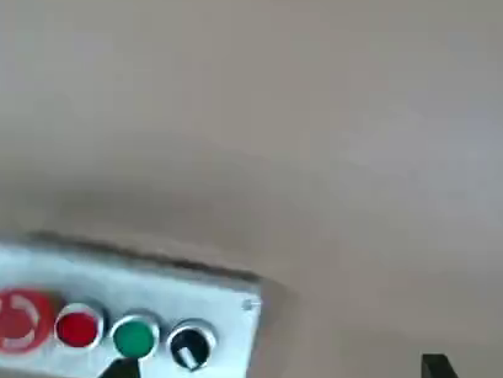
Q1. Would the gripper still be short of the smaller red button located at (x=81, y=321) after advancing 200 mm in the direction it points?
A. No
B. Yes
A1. A.

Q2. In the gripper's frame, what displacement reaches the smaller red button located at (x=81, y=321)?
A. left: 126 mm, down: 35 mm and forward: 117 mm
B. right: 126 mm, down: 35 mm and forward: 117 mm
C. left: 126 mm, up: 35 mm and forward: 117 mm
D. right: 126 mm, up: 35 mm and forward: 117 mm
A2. A.

